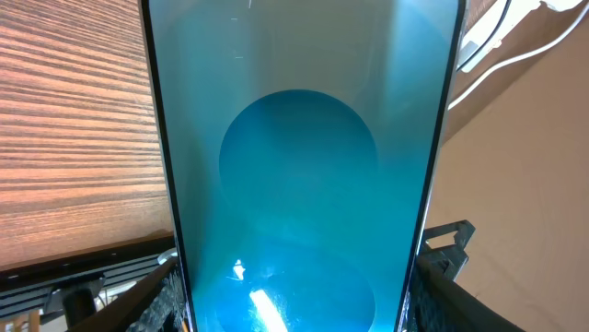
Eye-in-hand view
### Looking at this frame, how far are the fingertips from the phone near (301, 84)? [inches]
2.3

